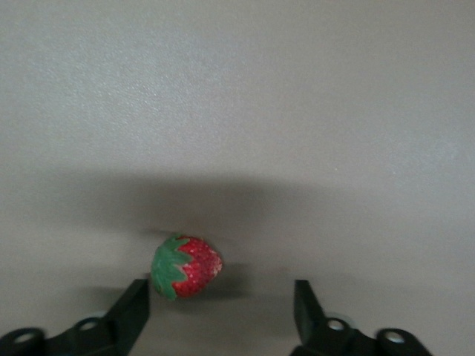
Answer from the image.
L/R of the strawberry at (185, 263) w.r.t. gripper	left
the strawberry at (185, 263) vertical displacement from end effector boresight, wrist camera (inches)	up by 0.9
